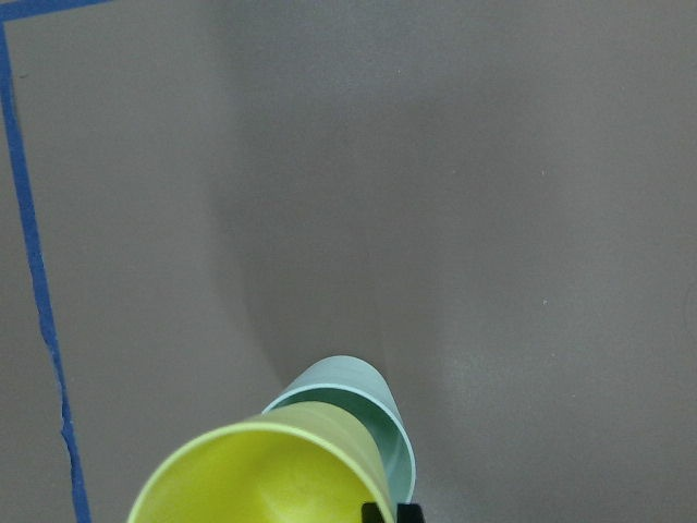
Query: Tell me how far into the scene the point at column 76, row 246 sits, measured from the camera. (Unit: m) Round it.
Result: 0.31 m
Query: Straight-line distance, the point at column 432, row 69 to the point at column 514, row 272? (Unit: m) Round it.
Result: 0.13 m
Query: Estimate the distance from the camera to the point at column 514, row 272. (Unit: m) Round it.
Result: 0.29 m
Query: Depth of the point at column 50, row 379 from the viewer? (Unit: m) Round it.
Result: 0.32 m
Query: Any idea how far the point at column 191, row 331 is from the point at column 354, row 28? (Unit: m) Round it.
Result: 0.20 m
